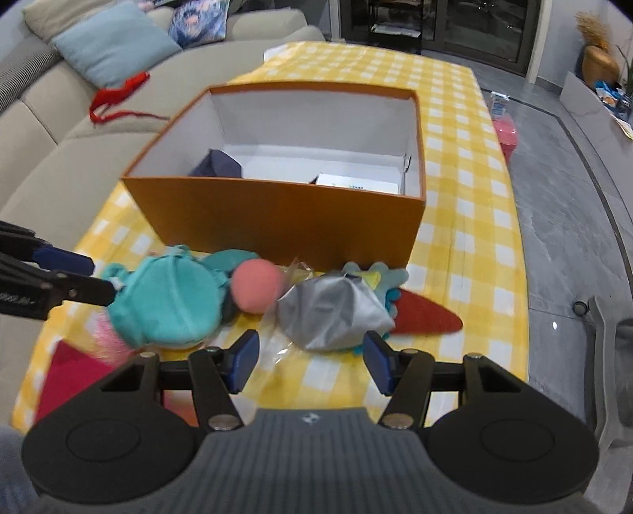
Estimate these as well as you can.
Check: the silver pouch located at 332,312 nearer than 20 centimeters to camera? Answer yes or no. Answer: No
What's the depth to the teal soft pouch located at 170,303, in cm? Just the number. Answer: 25
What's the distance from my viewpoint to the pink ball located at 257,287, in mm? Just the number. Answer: 256
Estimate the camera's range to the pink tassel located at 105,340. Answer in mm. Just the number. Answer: 279
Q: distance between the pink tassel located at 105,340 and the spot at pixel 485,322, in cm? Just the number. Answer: 42
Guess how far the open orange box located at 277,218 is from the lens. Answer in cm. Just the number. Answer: 25
